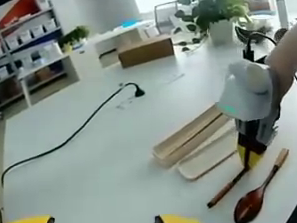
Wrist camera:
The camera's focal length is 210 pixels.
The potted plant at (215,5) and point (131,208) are 41.3 inches apart.
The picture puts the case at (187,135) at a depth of 18.7 inches.
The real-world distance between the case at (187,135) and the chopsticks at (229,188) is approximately 6.9 inches.
